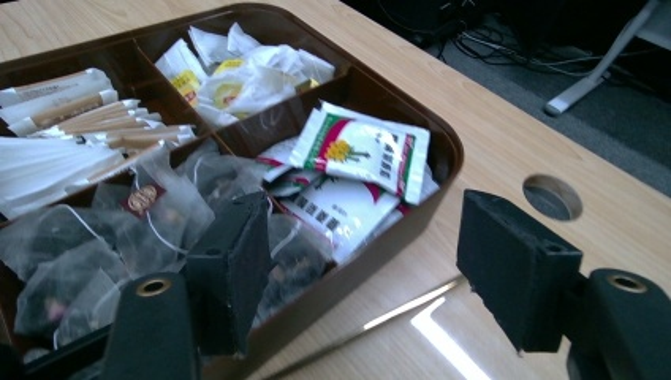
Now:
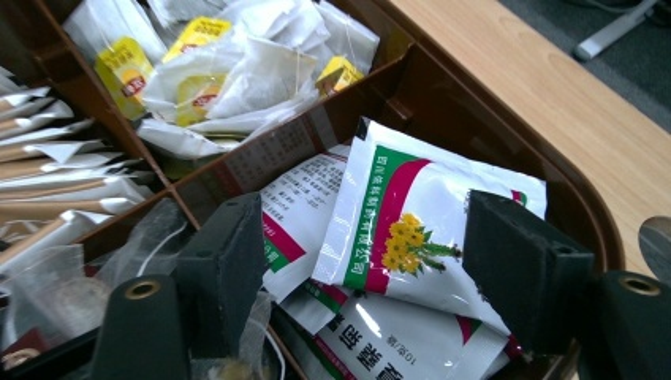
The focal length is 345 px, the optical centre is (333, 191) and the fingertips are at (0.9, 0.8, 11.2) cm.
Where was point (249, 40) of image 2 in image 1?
[256, 66]
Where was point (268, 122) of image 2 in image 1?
[265, 105]
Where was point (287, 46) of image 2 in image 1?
[277, 69]
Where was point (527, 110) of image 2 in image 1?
[444, 113]
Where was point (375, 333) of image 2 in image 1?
[325, 204]
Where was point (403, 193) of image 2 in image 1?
[339, 131]
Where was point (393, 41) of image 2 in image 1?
[342, 68]
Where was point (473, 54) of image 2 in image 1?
[409, 84]
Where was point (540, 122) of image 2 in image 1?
[451, 119]
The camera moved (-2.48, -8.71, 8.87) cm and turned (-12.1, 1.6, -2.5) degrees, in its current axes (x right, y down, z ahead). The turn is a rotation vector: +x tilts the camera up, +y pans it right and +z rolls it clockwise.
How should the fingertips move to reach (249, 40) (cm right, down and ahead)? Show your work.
Same point in image 1: (256, 66)
Lens distortion: small
With the camera's turn undone = (256, 66) rotated by (12.1, -1.6, 2.5) degrees = (245, -30)
Disparity in y = -30 - 40 = -70 px
Pixels from centre = -30 - 191 = -221 px
Depth = (focal length × move down - pixels from centre × move ahead) / disparity = (345 × (-8.71) - (-221) × 8.87) / (-70) = (-3004.95 - (-1960.27)) / (-70) = -1044.68 / (-70) = 14.9 cm
Right of the camera = (x - centre x) × depth / focal length = (249 - 333) × 14.9 / 345 = -3.6 cm
Down from the camera = (y - centre y) × depth / focal length = (40 - 191) × 14.9 / 345 = -6.5 cm
Offset = (right, down, depth) - fingertips = (-3.6, -6.5, 14.9) - (0.9, 0.8, 11.2) = (-4.5, -7.3, 3.7) cm
Would the fingertips close on that exact spot? no
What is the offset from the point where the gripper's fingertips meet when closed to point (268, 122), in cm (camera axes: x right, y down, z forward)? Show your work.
Same point in image 1: (265, 105)
Lens distortion: small
With the camera's turn undone = (265, 105) rotated by (12.1, -1.6, 2.5) degrees = (255, 18)
Disparity in y = 18 - 122 = -104 px
Pixels from centre = 18 - 191 = -173 px
Depth = (focal length × move down - pixels from centre × move ahead) / disparity = (345 × (-8.71) - (-173) × 8.87) / (-104) = (-3004.95 - (-1534.51)) / (-104) = -1470.44 / (-104) = 14.1 cm
Right of the camera = (x - centre x) × depth / focal length = (268 - 333) × 14.1 / 345 = -2.7 cm
Down from the camera = (y - centre y) × depth / focal length = (122 - 191) × 14.1 / 345 = -2.8 cm
Offset = (right, down, depth) - fingertips = (-2.7, -2.8, 14.1) - (0.9, 0.8, 11.2) = (-3.6, -3.6, 2.9) cm
Would the fingertips close on that exact spot? no
